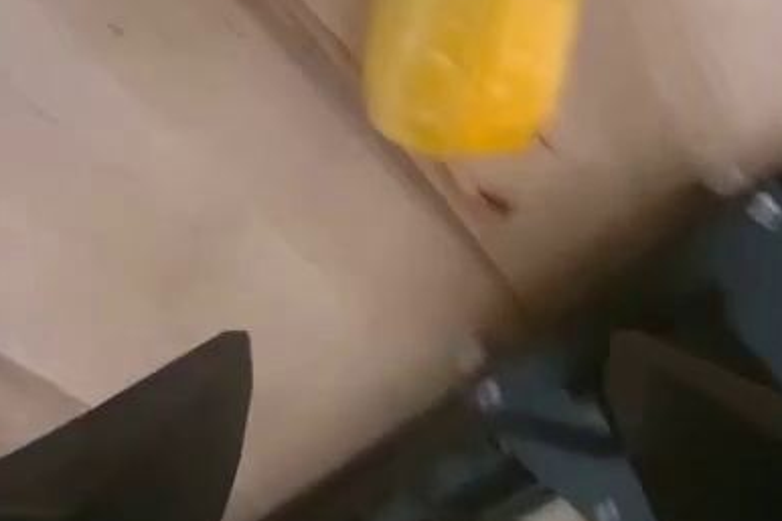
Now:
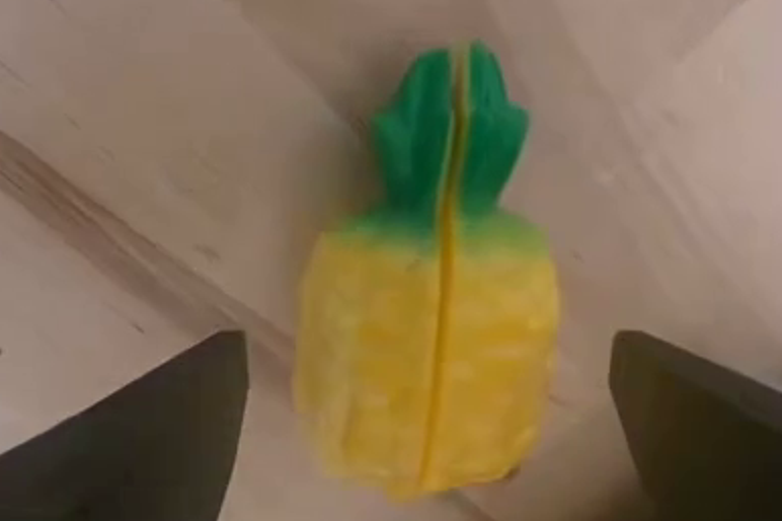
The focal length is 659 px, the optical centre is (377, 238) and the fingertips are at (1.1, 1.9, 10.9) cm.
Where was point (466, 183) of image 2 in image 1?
out of view
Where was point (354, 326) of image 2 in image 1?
out of view
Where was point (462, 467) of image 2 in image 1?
[495, 122]
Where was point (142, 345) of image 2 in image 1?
[239, 48]
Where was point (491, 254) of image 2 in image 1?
out of view
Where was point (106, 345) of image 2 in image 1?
[209, 44]
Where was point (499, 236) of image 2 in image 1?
out of view
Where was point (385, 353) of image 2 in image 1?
[452, 16]
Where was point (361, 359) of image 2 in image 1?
[432, 20]
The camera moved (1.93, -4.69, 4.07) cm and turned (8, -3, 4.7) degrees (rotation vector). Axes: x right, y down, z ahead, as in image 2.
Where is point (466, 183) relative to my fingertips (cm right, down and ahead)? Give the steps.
Match in image 1: out of view, so can't triangulate
Estimated depth ~ 11.3 cm
Right of the camera = (x - centre x) * depth / focal length = (466 - 377) * 11.3 / 659 = 1.5 cm
Down from the camera = (y - centre y) * depth / focal length = (183 - 238) * 11.3 / 659 = -0.9 cm
Offset = (right, down, depth) - fingertips = (1.5, -0.9, 11.3) - (1.1, 1.9, 10.9) = (0.4, -2.8, 0.4) cm
Between the fingers? no
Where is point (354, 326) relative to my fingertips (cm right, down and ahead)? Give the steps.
Match in image 1: out of view, so can't triangulate
Estimated depth ~ 10.9 cm
Right of the camera = (x - centre x) * depth / focal length = (354 - 377) * 10.9 / 659 = -0.4 cm
Down from the camera = (y - centre y) * depth / focal length = (326 - 238) * 10.9 / 659 = 1.5 cm
Offset = (right, down, depth) - fingertips = (-0.4, 1.5, 10.9) - (1.1, 1.9, 10.9) = (-1.5, -0.4, 0.0) cm
Between the fingers? yes
